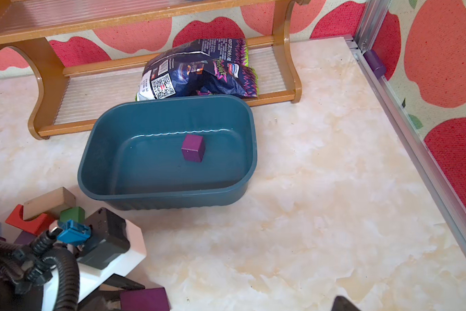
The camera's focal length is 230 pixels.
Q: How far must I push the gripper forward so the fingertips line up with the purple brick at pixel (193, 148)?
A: 28.0 cm or so.
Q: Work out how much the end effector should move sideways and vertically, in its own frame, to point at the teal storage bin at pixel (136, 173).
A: The gripper should go 13.7 cm left and 7.5 cm down.
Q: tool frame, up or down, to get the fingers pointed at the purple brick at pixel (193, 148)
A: To aim directly at the purple brick at pixel (193, 148), the end effector must shift, in its own frame, down.
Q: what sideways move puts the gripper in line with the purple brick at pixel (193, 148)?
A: Should be 3.9 cm left.
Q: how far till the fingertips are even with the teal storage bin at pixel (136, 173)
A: That'd be 28.4 cm.
